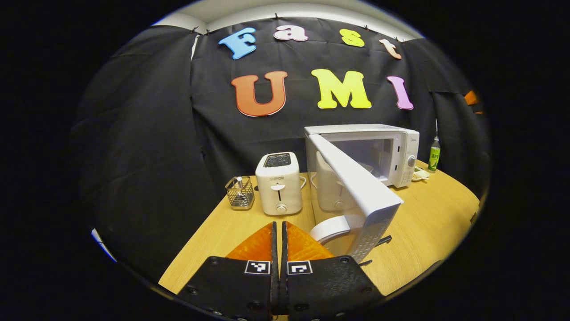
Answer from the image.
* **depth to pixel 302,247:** 88 millimeters
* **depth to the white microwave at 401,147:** 347 millimeters
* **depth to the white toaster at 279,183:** 341 millimeters
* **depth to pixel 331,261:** 62 millimeters
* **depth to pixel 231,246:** 269 millimeters
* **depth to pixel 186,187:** 572 millimeters
